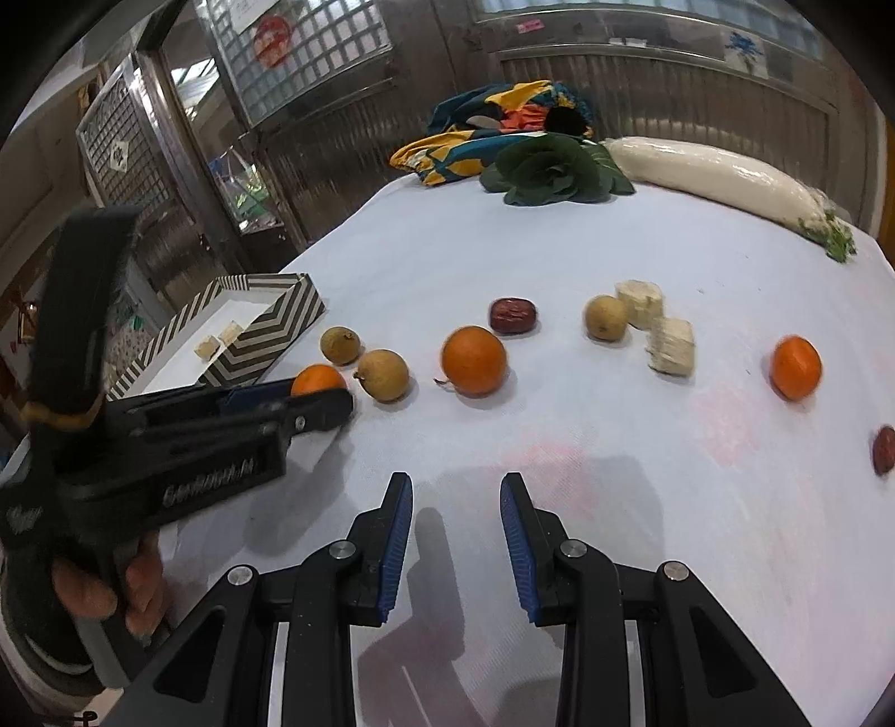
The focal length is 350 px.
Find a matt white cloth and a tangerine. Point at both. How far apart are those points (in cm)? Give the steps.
Matt white cloth: pixel (710, 473), depth: about 11.3 cm
Tangerine: pixel (474, 354), depth: about 15.2 cm
Gap across the image: about 11.1 cm
Depth gap = 15.2 - 11.3 = 3.9 cm
Straight-line distance = sqrt(gap across the image^2 + depth gap^2) = sqrt(11.1^2 + 3.9^2) = 11.8 cm
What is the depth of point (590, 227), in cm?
26.0
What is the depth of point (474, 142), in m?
0.387
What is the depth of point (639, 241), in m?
0.232
